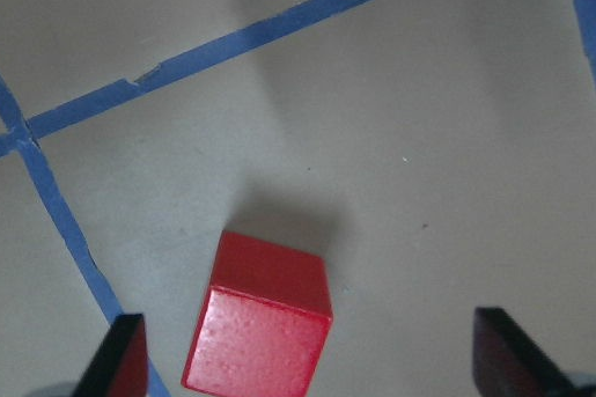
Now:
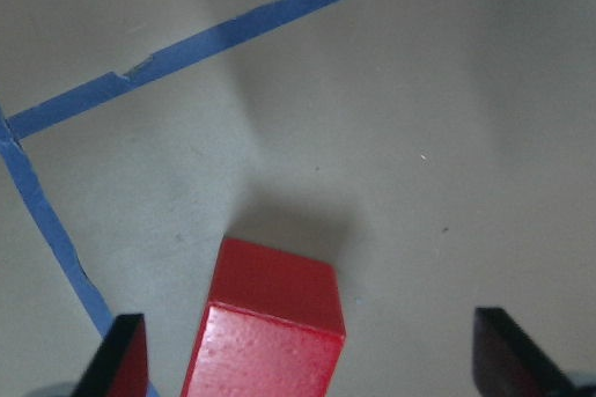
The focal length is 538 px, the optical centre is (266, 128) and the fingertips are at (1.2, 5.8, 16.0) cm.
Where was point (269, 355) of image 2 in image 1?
[264, 335]
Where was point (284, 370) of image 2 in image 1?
[277, 349]
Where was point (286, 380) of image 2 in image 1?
[279, 358]
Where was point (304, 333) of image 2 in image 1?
[296, 315]
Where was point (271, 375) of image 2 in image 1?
[265, 353]
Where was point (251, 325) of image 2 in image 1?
[248, 307]
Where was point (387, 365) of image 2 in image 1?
[371, 350]
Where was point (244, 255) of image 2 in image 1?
[242, 246]
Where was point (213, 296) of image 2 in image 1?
[214, 281]
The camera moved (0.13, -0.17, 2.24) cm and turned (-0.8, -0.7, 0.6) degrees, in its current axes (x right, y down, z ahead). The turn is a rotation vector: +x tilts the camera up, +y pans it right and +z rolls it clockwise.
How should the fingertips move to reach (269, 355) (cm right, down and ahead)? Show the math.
Same point in image 1: (264, 335)
Lens distortion: small
With the camera's turn undone = (264, 335) rotated by (0.8, 0.7, -0.6) degrees = (273, 326)
Disparity in y = 326 − 355 = -29 px
Pixels from centre = 326 − 128 = 198 px
Depth = (focal length × move down − pixels from centre × move ahead) ÷ disparity = (538 × (-0.17) − 198 × 2.24) ÷ (-29) = (-91.46 − 443.52) ÷ (-29) = -534.98 ÷ (-29) = 18.4 cm
Right of the camera = (x − centre x) × depth ÷ focal length = (269 − 266) × 18.4 ÷ 538 = 0.1 cm
Down from the camera = (y − centre y) × depth ÷ focal length = (355 − 128) × 18.4 ÷ 538 = 7.8 cm
Offset = (right, down, depth) − fingertips = (0.1, 7.8, 18.4) − (1.2, 5.8, 16.0) = (-1.1, 2.0, 2.4) cm
Is that point where the fingertips would close? no
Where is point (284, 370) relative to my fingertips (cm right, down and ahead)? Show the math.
Same point in image 1: (277, 349)
Lens distortion: small
With the camera's turn undone = (277, 349) rotated by (0.8, 0.7, -0.6) degrees = (286, 340)
Disparity in y = 340 − 370 = -30 px
Pixels from centre = 340 − 128 = 212 px
Depth = (focal length × move down − pixels from centre × move ahead) ÷ disparity = (538 × (-0.17) − 212 × 2.24) ÷ (-30) = (-91.46 − 474.88) ÷ (-30) = -566.34 ÷ (-30) = 18.9 cm
Right of the camera = (x − centre x) × depth ÷ focal length = (284 − 266) × 18.9 ÷ 538 = 0.6 cm
Down from the camera = (y − centre y) × depth ÷ focal length = (370 − 128) × 18.9 ÷ 538 = 8.5 cm
Offset = (right, down, depth) − fingertips = (0.6, 8.5, 18.9) − (1.2, 5.8, 16.0) = (-0.6, 2.7, 2.9) cm
Is that point where the fingertips would close? no
